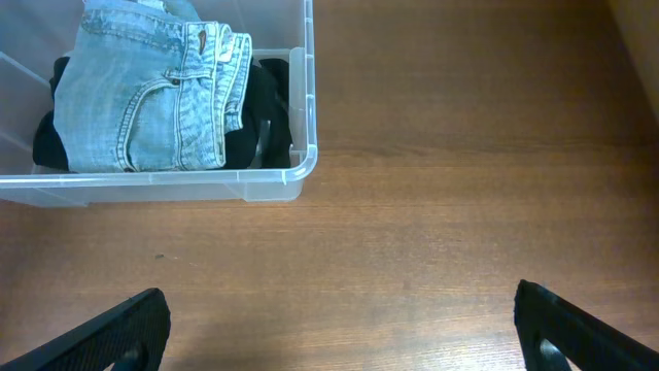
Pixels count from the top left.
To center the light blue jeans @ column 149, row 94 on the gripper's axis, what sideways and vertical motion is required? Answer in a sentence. Move the gripper 19.2 centimeters left and 1.1 centimeters up.
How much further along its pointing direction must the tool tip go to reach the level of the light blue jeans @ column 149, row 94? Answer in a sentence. The light blue jeans @ column 149, row 94 is 29.2 centimeters ahead.
